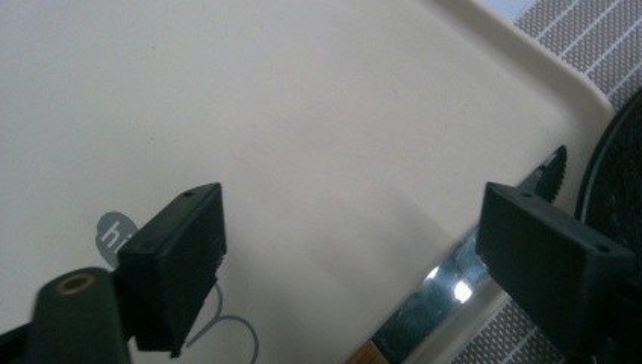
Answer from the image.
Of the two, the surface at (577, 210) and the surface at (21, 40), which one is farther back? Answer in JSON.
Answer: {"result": "surface at (21, 40)"}
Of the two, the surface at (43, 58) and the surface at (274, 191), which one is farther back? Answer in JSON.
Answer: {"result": "surface at (43, 58)"}
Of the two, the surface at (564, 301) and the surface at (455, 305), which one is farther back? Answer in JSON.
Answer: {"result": "surface at (455, 305)"}
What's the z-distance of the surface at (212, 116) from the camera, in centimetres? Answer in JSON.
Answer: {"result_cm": 15.1}
